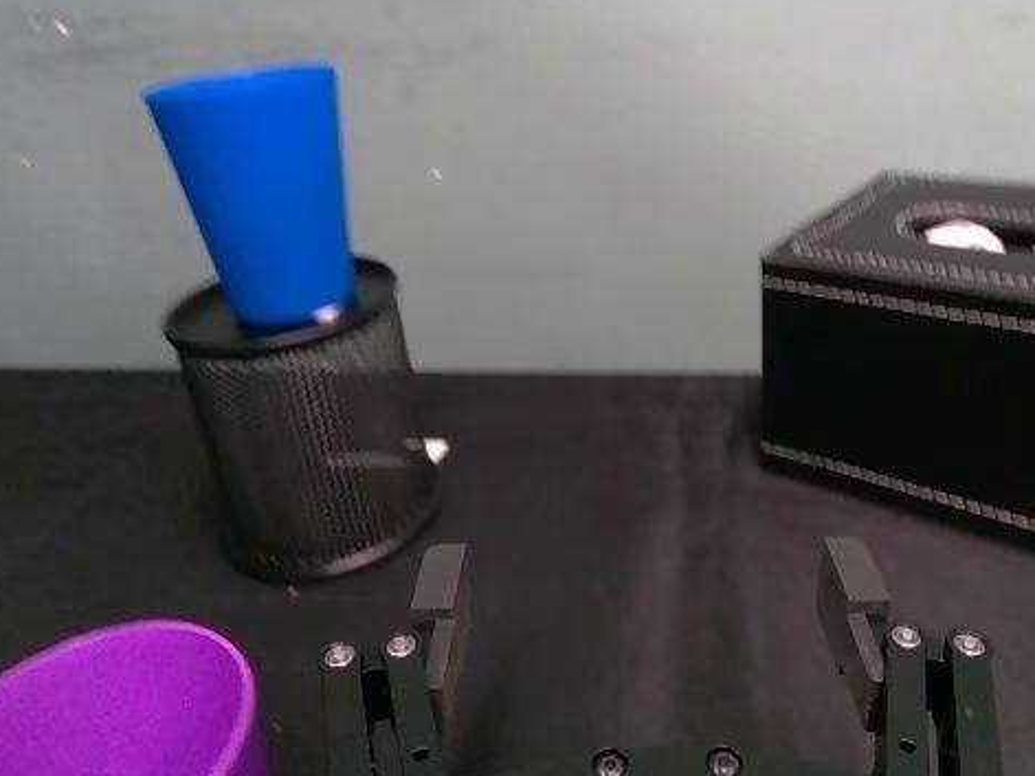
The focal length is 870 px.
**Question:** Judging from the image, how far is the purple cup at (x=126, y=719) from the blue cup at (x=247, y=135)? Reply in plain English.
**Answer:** In the real scene, the purple cup at (x=126, y=719) and the blue cup at (x=247, y=135) are separated by 16.5 centimetres, point to point.

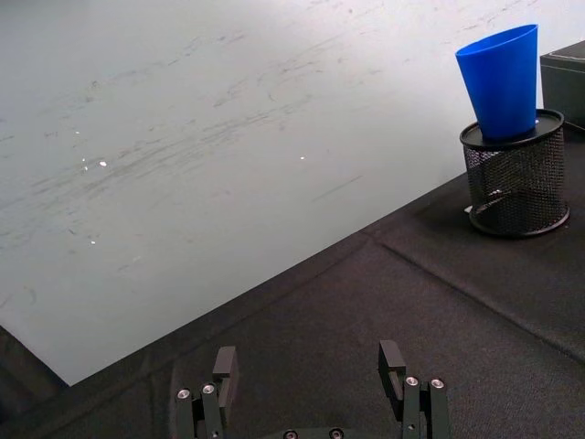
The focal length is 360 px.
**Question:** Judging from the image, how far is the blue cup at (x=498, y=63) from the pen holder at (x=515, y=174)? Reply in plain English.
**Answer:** In the real scene, the blue cup at (x=498, y=63) and the pen holder at (x=515, y=174) are separated by 9.7 centimetres, point to point.

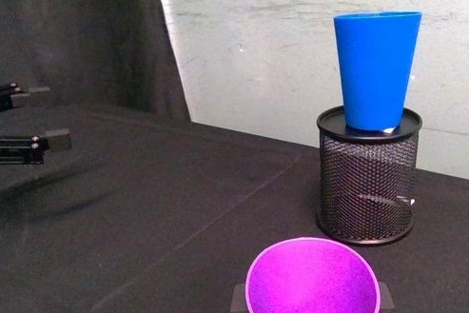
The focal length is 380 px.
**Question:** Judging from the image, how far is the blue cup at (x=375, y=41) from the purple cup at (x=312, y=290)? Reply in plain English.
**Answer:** In the real scene, the blue cup at (x=375, y=41) and the purple cup at (x=312, y=290) are separated by 17.2 centimetres, point to point.

